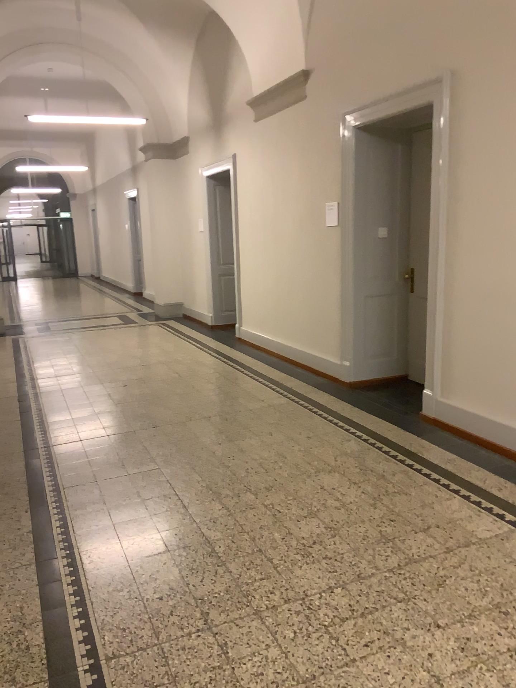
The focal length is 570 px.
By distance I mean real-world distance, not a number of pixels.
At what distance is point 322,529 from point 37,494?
171 centimetres

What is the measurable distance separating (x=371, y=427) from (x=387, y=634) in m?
2.23

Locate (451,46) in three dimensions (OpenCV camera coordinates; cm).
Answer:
(131, -195, 383)

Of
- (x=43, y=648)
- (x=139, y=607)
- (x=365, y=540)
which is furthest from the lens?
(x=365, y=540)

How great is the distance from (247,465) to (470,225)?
2.19 m

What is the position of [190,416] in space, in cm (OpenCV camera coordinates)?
(-54, 66, 467)

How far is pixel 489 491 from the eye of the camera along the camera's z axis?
10.5 ft

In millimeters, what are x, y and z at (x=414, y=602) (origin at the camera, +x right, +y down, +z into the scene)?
(640, 1083, 2322)

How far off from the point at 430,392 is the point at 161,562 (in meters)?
2.55

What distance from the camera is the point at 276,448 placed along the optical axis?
3.95 meters

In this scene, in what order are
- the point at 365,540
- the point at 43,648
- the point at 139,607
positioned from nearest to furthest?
1. the point at 43,648
2. the point at 139,607
3. the point at 365,540

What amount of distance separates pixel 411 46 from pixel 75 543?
13.0 feet

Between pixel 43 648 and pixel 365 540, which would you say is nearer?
pixel 43 648

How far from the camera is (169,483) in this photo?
3.46m

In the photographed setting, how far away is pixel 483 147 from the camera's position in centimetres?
366

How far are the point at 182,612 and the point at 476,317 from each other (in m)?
2.70

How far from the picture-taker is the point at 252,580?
8.20 ft

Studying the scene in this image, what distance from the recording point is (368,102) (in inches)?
180

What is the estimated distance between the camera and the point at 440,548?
2688mm

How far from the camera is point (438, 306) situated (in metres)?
4.20

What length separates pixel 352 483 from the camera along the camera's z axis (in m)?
3.40

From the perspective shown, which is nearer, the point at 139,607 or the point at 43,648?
the point at 43,648
